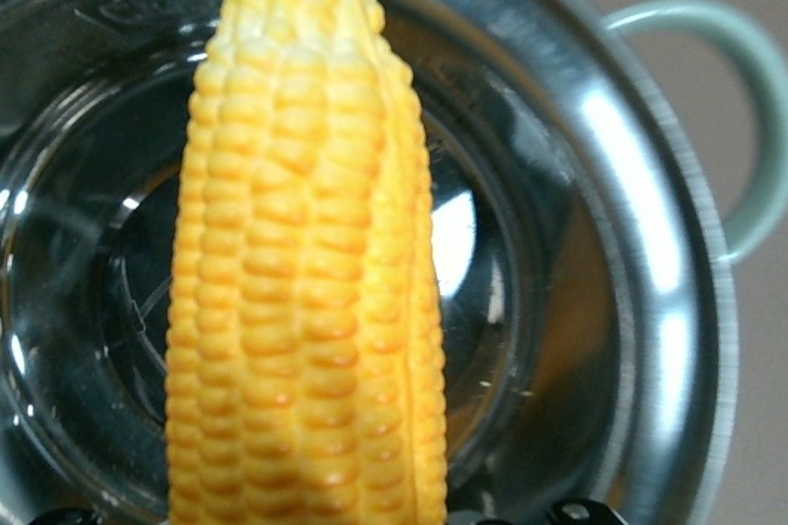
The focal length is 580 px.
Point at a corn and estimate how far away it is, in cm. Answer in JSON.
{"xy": [305, 407], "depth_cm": 9.3}
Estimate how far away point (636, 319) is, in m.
0.145
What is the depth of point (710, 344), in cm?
14.4
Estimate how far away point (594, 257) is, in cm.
15.0
